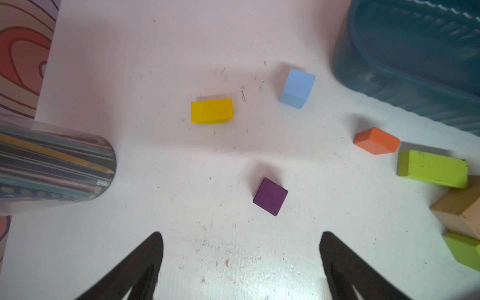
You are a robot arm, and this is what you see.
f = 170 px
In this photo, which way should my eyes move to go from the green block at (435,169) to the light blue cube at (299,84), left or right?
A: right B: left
B
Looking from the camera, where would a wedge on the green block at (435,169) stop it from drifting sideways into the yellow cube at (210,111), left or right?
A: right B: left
B
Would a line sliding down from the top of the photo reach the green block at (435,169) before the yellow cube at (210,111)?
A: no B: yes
A
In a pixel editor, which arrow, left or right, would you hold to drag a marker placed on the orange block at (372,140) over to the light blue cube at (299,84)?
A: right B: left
B
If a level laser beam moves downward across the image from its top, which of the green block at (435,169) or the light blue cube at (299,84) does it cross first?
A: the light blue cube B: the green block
A
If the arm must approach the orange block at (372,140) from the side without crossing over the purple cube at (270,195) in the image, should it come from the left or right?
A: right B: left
A
